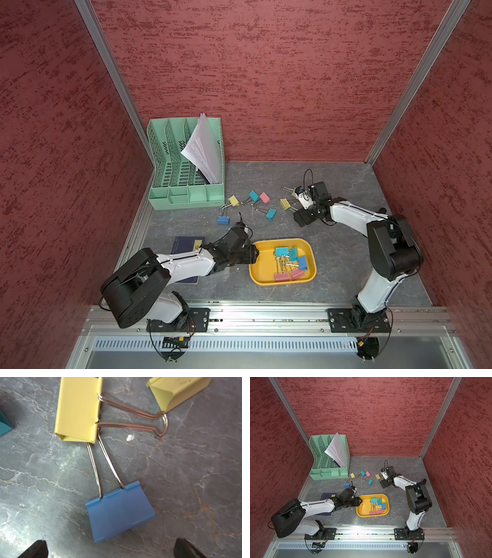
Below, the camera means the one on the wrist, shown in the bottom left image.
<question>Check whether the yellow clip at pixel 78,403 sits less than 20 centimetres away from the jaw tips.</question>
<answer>Yes.</answer>
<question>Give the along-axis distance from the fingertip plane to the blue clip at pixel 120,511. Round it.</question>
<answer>Approx. 3 centimetres.</answer>
